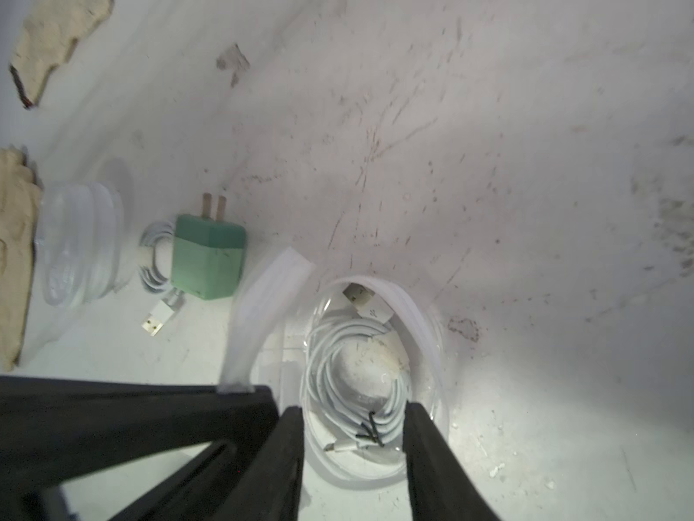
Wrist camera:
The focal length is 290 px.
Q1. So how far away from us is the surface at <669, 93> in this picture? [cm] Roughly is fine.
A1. 11 cm

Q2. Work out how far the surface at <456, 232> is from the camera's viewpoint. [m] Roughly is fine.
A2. 0.14 m

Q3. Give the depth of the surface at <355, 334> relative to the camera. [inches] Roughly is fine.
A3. 6 in

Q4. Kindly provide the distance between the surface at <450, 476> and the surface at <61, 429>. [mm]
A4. 86 mm

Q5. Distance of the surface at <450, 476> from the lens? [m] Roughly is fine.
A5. 0.07 m

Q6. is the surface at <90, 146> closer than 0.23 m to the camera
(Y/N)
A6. N

